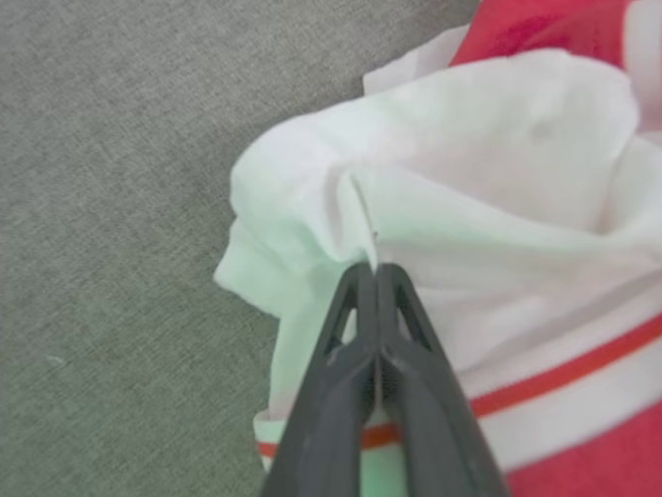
Could you tell me how far apart the spot at pixel column 135, row 484 and the spot at pixel column 366, row 6 really are in centimeters?
Answer:
A string stretched from the spot at pixel column 135, row 484 to the spot at pixel column 366, row 6 would measure 16.8 centimeters.
Could you tell me how far apart the spot at pixel column 91, row 15 and the spot at pixel column 71, row 410 really are in centimeters?
Answer:
A string stretched from the spot at pixel column 91, row 15 to the spot at pixel column 71, row 410 would measure 12.3 centimeters.
Could you tell me how far apart the spot at pixel column 59, row 385 and the spot at pixel column 158, row 229 really are in centimeters?
Answer:
A string stretched from the spot at pixel column 59, row 385 to the spot at pixel column 158, row 229 would measure 5.0 centimeters.
From this vantage point, how far off is the spot at pixel column 59, row 385 in centimeters?
Answer:
The camera sees the spot at pixel column 59, row 385 at a depth of 14.6 centimeters.
what depth is the spot at pixel column 227, row 475 at
Give it in centimeters.
Answer:
The distance between the lens and the spot at pixel column 227, row 475 is 14.7 centimeters.
